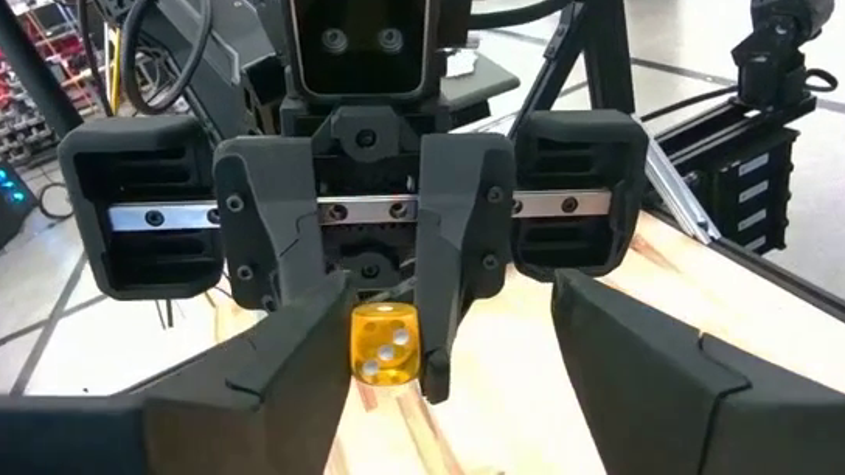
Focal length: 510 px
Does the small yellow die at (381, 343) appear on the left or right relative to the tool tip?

Easy: left.

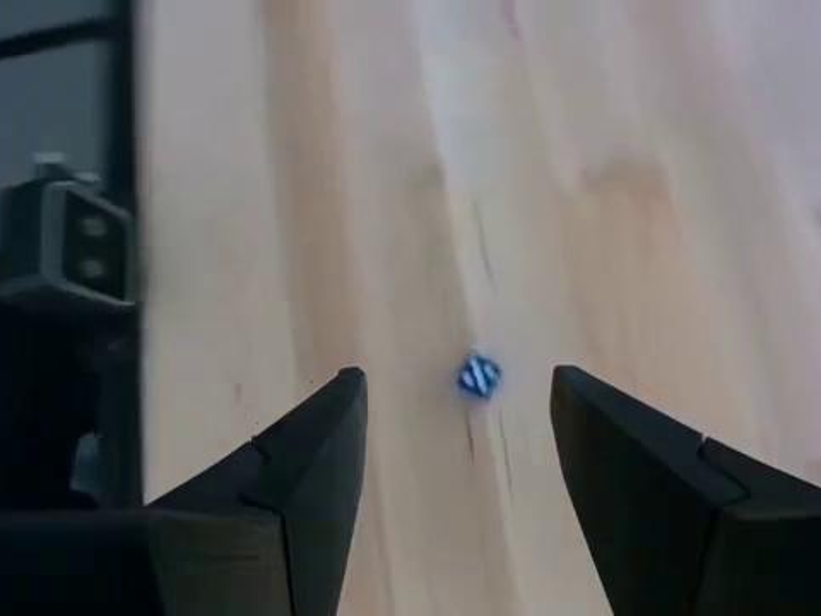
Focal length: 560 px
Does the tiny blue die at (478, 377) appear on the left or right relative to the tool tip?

Easy: right.

